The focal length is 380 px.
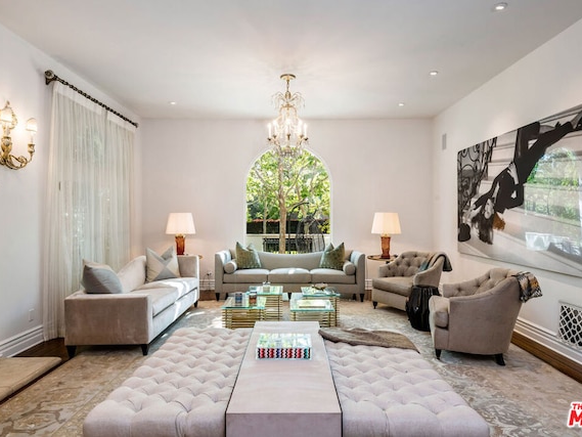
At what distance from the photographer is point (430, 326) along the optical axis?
13.2 feet

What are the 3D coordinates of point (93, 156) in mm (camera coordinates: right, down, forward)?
(-2569, -811, 4981)

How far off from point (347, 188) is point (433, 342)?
3.65 metres

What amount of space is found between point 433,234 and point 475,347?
3.65m

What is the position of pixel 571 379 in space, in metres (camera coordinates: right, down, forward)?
(2.22, 1.27, 3.05)

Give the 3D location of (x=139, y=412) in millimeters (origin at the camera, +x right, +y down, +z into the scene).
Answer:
(-700, 898, 1769)

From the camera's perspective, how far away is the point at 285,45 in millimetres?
3896

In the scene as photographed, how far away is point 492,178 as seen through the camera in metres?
4.77

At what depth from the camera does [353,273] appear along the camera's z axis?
5840 mm

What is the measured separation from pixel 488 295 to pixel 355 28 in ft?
8.78

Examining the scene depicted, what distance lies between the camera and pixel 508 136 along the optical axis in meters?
4.44

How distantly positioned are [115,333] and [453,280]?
15.8 feet

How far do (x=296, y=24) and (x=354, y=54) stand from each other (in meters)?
0.90

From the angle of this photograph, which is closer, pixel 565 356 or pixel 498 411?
pixel 498 411

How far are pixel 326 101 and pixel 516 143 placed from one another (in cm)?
265

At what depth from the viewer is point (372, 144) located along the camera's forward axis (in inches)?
272

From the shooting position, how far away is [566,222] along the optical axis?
355 cm

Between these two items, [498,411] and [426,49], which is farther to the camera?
[426,49]

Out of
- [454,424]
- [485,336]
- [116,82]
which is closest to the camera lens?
[454,424]

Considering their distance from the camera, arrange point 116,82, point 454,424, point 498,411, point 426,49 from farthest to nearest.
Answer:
point 116,82
point 426,49
point 498,411
point 454,424

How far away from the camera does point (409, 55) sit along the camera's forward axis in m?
4.16

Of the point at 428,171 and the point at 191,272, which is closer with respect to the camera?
the point at 191,272

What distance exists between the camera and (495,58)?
4.24 m
